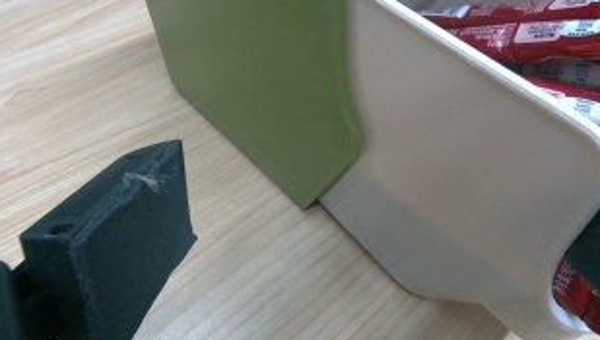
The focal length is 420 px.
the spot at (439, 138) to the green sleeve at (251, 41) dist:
8 cm
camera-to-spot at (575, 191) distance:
7 cm
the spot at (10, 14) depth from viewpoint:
31 cm
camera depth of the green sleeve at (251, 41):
15 cm
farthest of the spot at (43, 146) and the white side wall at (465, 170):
The spot at (43, 146)
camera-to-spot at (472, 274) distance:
11 cm
